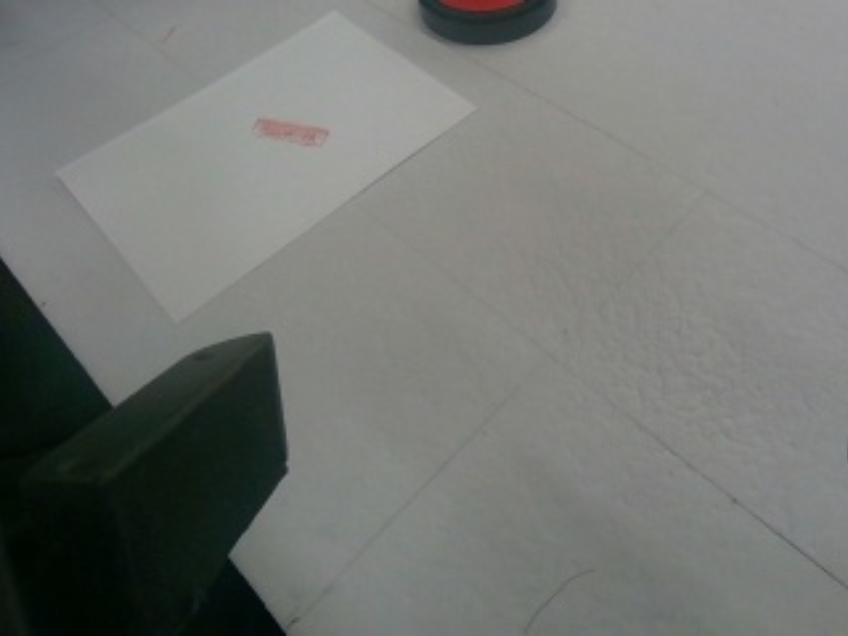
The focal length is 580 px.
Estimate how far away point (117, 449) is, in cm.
6.1
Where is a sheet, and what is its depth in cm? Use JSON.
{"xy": [263, 160], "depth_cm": 23.9}
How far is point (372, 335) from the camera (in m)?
0.20
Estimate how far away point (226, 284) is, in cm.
20.9
